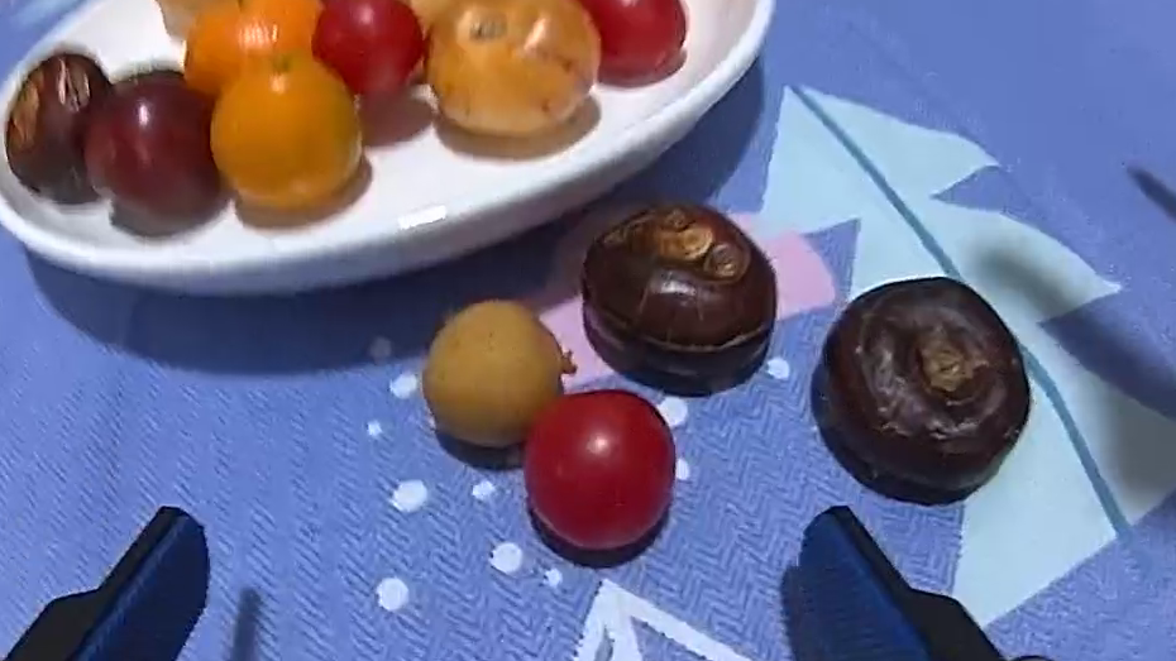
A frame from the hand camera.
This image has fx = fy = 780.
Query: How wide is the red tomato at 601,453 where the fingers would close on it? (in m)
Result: 0.025 m.
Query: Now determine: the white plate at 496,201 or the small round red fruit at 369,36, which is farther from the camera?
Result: The small round red fruit.
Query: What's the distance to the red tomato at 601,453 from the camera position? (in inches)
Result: 4.8 in.
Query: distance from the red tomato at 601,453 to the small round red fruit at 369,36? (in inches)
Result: 4.8 in.
